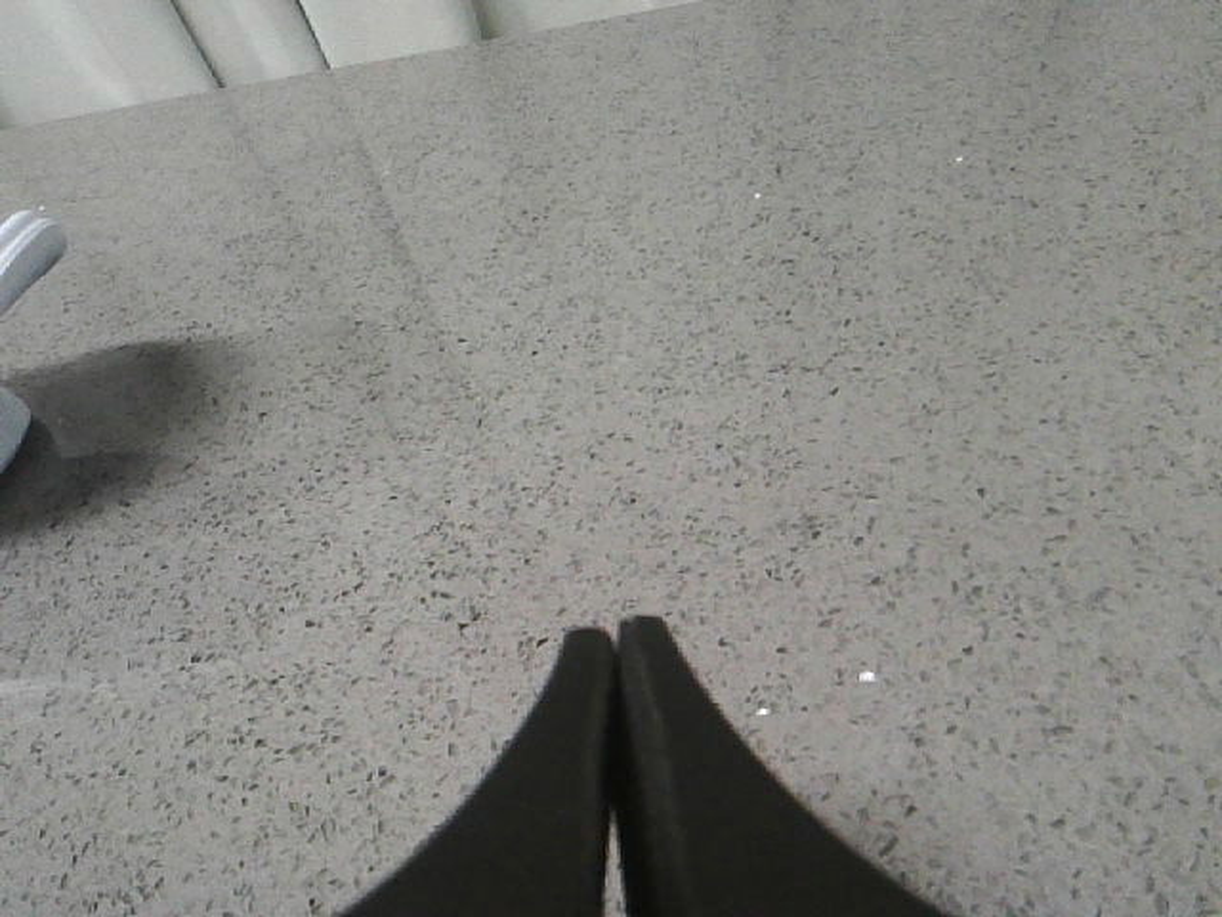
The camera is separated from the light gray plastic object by 0.274 m.
